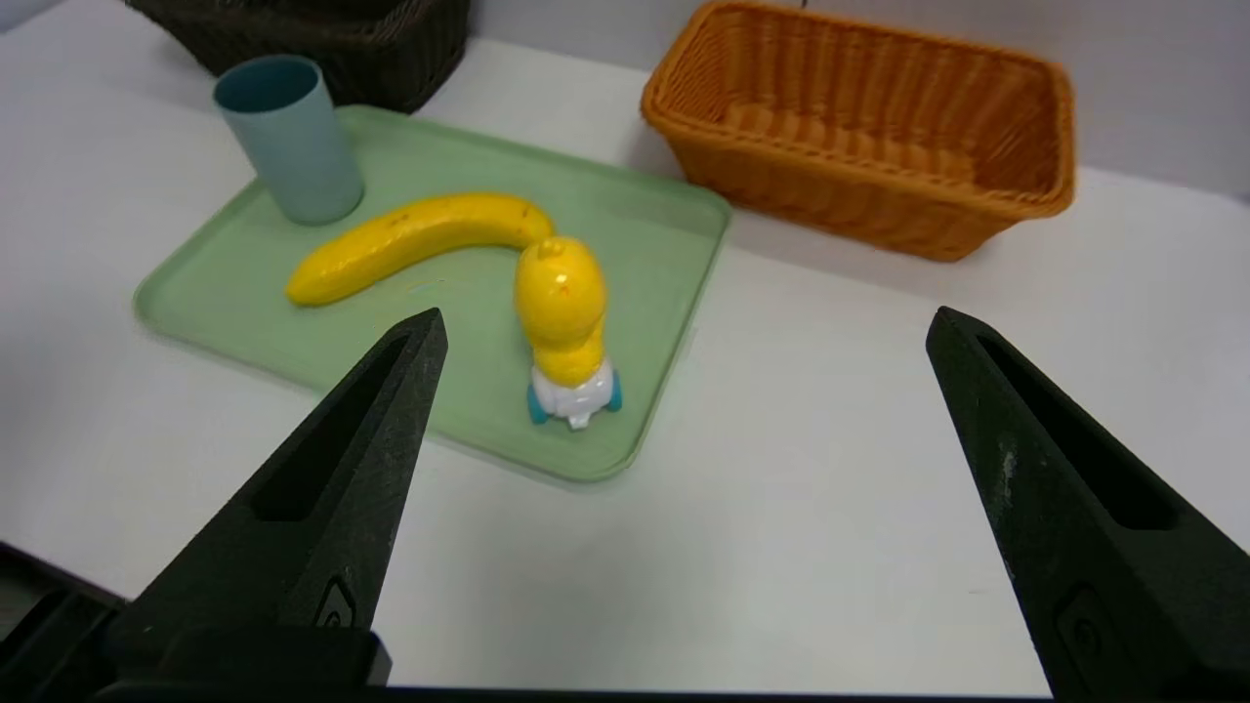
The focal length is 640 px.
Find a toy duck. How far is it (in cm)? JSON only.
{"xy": [562, 291], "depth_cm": 31.8}
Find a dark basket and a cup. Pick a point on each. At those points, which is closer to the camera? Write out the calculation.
Dark basket: at (384, 45), depth ≈ 49.3 cm
Cup: at (267, 123), depth ≈ 41.2 cm
Comparison: 41.2 < 49.3
Closer: cup
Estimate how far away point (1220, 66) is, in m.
0.464
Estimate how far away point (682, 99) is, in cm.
50.3
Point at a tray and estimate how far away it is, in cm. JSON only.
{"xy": [648, 221], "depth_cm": 50.4}
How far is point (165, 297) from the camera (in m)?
0.455
